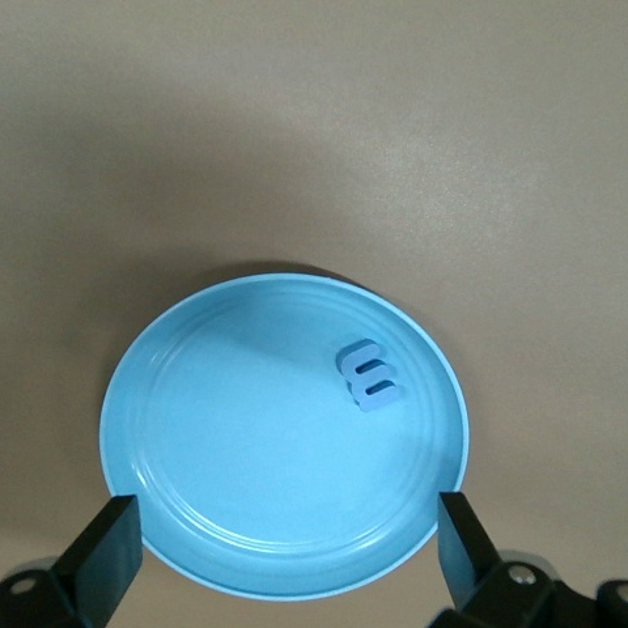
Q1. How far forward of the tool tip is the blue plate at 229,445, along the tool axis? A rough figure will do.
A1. Looks like 12 cm.

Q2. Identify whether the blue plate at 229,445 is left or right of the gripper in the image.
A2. Left, I think.

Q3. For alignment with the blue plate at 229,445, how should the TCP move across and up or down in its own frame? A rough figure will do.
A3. The gripper should go 4 cm to the left and 3 cm down.

